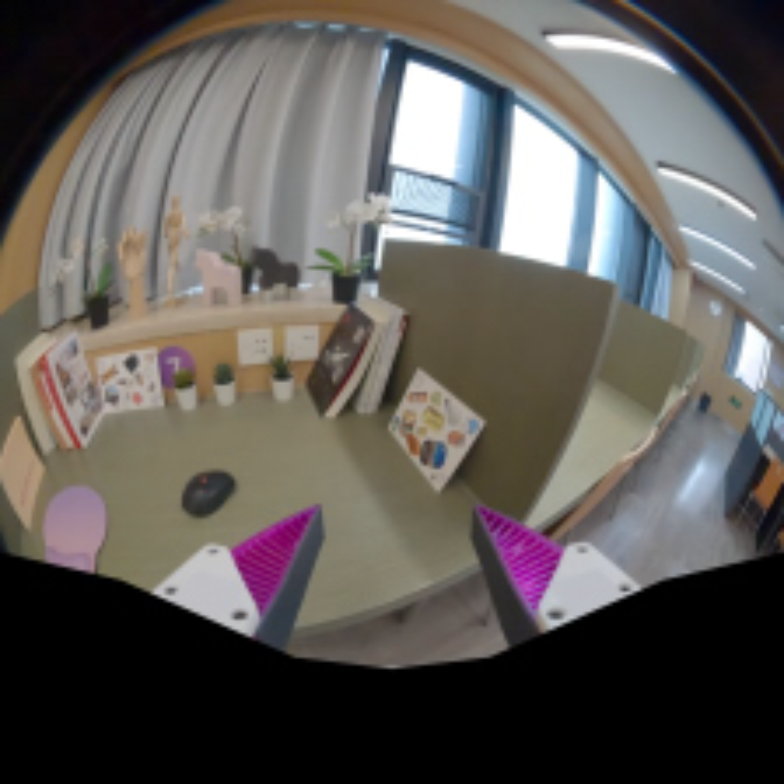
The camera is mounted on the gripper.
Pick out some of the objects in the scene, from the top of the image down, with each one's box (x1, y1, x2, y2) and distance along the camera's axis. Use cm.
white orchid plant: [308, 192, 392, 276]; 61.7 cm
wooden mannequin figure: [164, 196, 189, 304]; 59.5 cm
white orchid plant: [200, 206, 248, 270]; 61.3 cm
pink horse figurine: [196, 248, 242, 304]; 64.5 cm
black horse figurine: [248, 248, 301, 290]; 70.8 cm
book: [354, 301, 410, 413]; 70.7 cm
book: [304, 304, 374, 416]; 69.5 cm
small potted succulent: [270, 354, 294, 402]; 69.7 cm
small potted succulent: [214, 364, 234, 406]; 65.0 cm
small potted succulent: [175, 368, 196, 410]; 60.2 cm
book: [388, 368, 483, 490]; 56.0 cm
black computer mouse: [182, 469, 234, 518]; 39.4 cm

